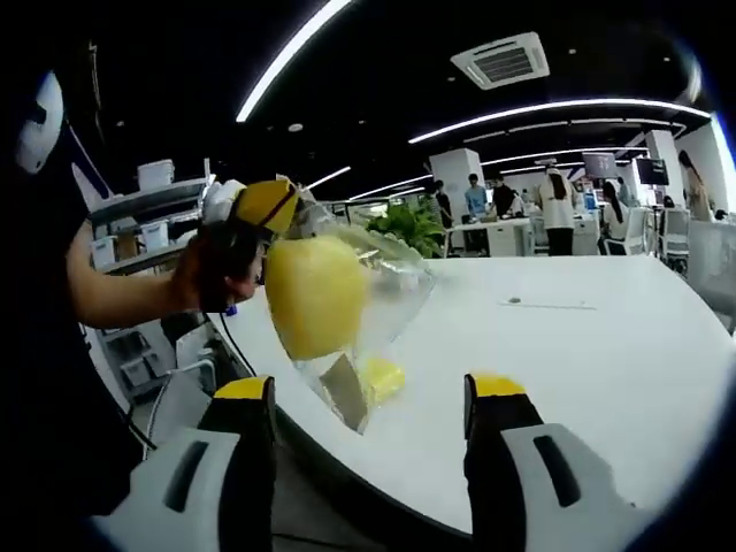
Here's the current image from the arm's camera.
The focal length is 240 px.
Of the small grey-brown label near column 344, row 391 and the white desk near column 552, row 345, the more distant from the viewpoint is the white desk.
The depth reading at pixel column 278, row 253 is 4.9 inches.
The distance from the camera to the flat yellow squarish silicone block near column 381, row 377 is 14.0 inches.
